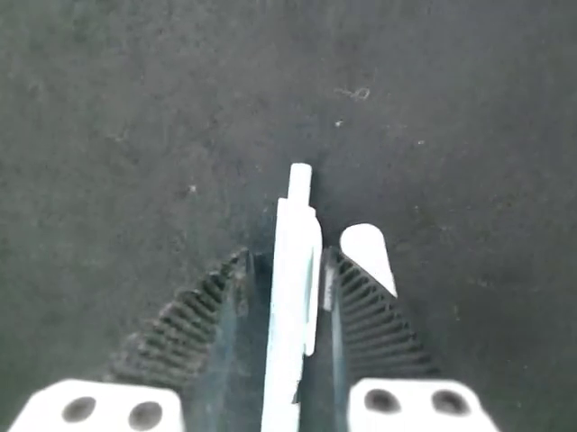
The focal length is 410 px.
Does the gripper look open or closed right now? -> It looks nearly closed, with its fingers on either side of a pen.
Estimate depth: the surface at (495, 184). -> about 0.124m
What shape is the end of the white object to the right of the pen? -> Rounded.
How far back from the lens is the pale-blue plastic pen at (293, 297)? -> about 0.121m
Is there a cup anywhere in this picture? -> No, there isn't.
